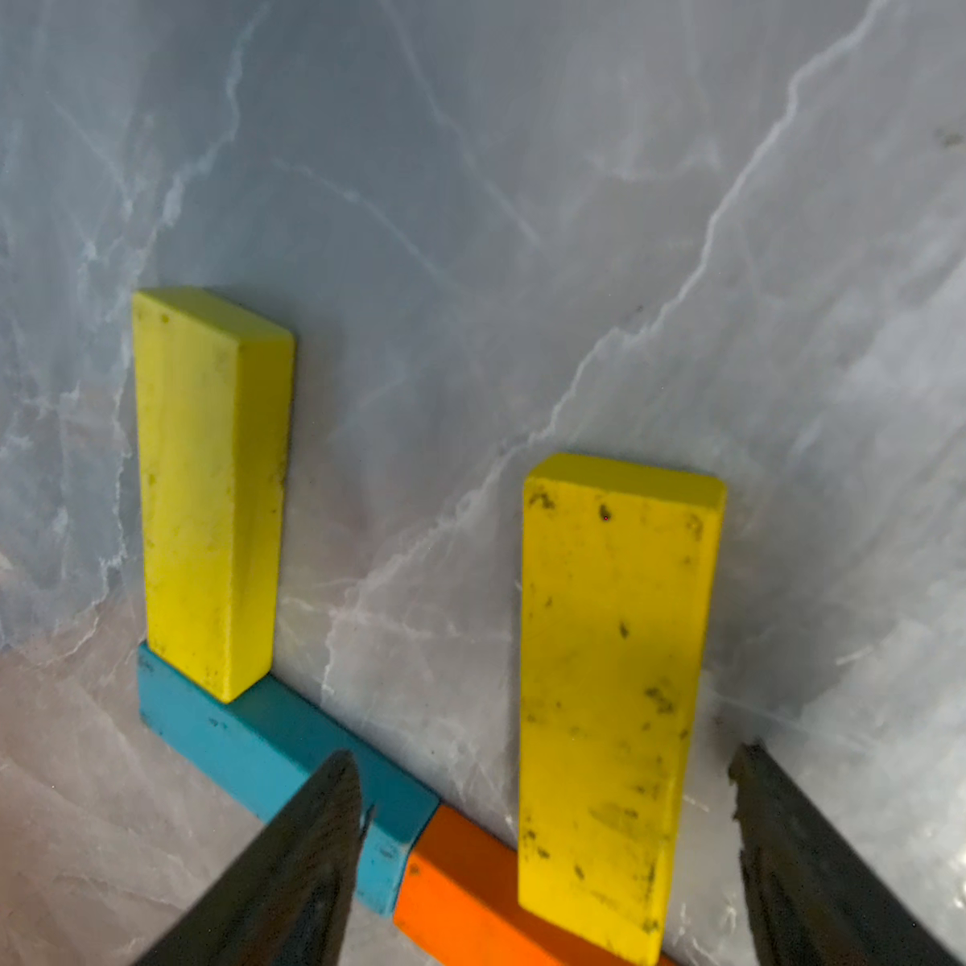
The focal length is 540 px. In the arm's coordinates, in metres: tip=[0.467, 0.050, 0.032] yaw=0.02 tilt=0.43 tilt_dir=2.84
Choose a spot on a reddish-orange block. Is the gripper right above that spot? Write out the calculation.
Reddish-orange block: at (461, 917)
Where the gripper would land: (561, 764)
Gap right in the image ≈ -0.025 m
Gap up in the image ≈ -0.054 m
Image right, in the arm's axes = (cos(yaw), sin(yaw)) = (cos(0.02), sin(0.02)) = (1.000, 0.020)
Image up, in the arm's axes = (-sin(yaw), cos(yaw)) = (-0.020, 1.000)
Move = gap right × image right + gap up × image up = -0.025 × (1.000, 0.020) + (-0.054) × (-0.020, 1.000) = (-0.024, -0.054) m
Goal = tip + move = (0.467, 0.050) + (-0.024, -0.054) = (0.443, -0.004) m
Length of the move = √((-0.024)² + (-0.054)²) = 0.059 m
Lined up (within 0.02 m)? 0.059 ≥ 0.02, so no
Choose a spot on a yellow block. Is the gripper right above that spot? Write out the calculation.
Yellow block: at (622, 525)
Where the gripper would land: (561, 764)
Gap right in the image ≈ 0.009 m
Gap up in the image ≈ 0.046 m
Image right, in the arm's axes = (cos(yaw), sin(yaw)) = (cos(0.02), sin(0.02)) = (1.000, 0.020)
Image up, in the arm's axes = (-sin(yaw), cos(yaw)) = (-0.020, 1.000)
Move = gap right × image right + gap up × image up = 0.009 × (1.000, 0.020) + 0.046 × (-0.020, 1.000) = (0.008, 0.046) m
Goal = tip + move = (0.467, 0.050) + (0.008, 0.046) = (0.475, 0.096) m
Length of the move = √(0.008² + 0.046²) = 0.047 m
Lined up (within 0.02 m)? 0.047 ≥ 0.02, so no
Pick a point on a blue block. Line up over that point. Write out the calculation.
Blue block: at (257, 742)
Where the gripper would land: (561, 764)
Gap right in the image ≈ -0.082 m
Gap up in the image ≈ -0.026 m (measured parallel to the ground, though from here the point appears above the landing spot)
Image right, in the arm's axes = (cos(yaw), sin(yaw)) = (cos(0.02), sin(0.02)) = (1.000, 0.020)
Image up, in the arm's axes = (-sin(yaw), cos(yaw)) = (-0.020, 1.000)
Move = gap right × image right + gap up × image up = -0.082 × (1.000, 0.020) + (-0.026) × (-0.020, 1.000) = (-0.081, -0.028) m
Goal = tip + move = (0.467, 0.050) + (-0.081, -0.028) = (0.386, 0.022) m
Length of the move = √((-0.081)² + (-0.028)²) = 0.086 m
Lined up to begin with (within 0.02 m)? 0.086 ≥ 0.02, so no
